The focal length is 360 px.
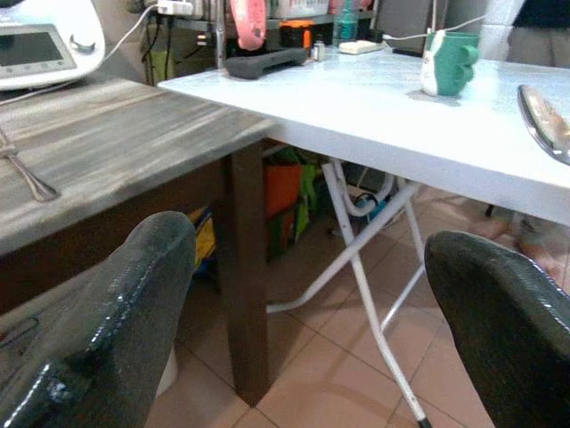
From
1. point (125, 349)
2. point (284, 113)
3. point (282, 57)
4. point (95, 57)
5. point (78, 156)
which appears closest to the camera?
point (125, 349)

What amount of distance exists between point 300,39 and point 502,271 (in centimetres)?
90.0

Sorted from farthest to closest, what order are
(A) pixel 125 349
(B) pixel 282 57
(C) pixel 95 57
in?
1. (B) pixel 282 57
2. (C) pixel 95 57
3. (A) pixel 125 349

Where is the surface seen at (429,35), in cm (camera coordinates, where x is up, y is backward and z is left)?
(29.6, -59.7, -23.3)

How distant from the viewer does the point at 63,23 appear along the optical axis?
2.128 feet

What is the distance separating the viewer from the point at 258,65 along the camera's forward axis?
0.733m

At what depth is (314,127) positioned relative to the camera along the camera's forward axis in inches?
20.17

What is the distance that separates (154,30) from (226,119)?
22.48 inches

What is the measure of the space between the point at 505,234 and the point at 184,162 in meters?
1.512

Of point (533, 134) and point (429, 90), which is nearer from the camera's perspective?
point (533, 134)

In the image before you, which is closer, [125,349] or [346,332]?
[125,349]

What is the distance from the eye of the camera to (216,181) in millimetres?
487

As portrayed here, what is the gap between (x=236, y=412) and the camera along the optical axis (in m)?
0.873

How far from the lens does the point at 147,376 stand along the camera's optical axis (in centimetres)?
7.1

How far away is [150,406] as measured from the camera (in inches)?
2.97

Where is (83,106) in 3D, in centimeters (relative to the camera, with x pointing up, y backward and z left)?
(17.1, -57.2, 32.6)

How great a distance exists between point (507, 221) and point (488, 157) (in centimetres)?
130.0

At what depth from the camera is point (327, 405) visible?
0.890 meters

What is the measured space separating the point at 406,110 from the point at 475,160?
0.190 meters

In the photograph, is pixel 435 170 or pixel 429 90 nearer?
pixel 435 170

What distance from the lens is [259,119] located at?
0.524 meters

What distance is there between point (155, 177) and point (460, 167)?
340 mm

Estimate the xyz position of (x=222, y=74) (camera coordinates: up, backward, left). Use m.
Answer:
(0.297, -0.770, 0.142)
